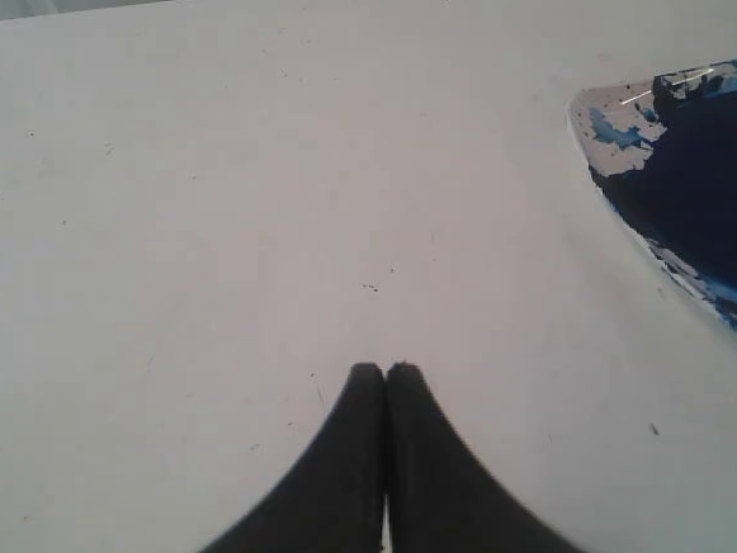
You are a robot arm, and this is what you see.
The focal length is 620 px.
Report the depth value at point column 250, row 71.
Its depth is about 535 millimeters.
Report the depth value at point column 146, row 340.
Its depth is about 320 millimeters.
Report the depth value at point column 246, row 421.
Its depth is about 277 millimeters.
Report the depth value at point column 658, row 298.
Its depth is about 296 millimeters.
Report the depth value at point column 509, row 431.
Its depth is about 256 millimeters.
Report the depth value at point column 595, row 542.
Its depth is about 222 millimeters.
